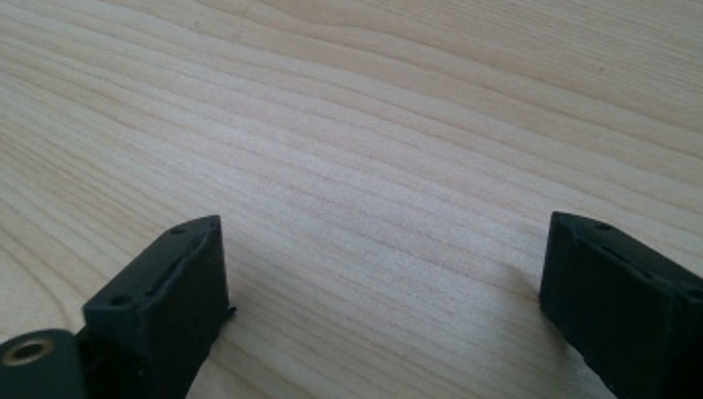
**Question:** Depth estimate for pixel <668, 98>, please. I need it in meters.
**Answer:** About 0.138m from the camera.

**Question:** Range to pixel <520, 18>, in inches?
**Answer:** Around 6.2in.

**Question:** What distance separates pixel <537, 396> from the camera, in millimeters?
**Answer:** Estimated at 94mm.

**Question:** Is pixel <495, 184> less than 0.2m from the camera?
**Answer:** yes

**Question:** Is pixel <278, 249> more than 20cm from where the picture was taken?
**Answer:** no

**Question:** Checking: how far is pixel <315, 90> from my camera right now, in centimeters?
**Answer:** Estimated at 13.9cm.

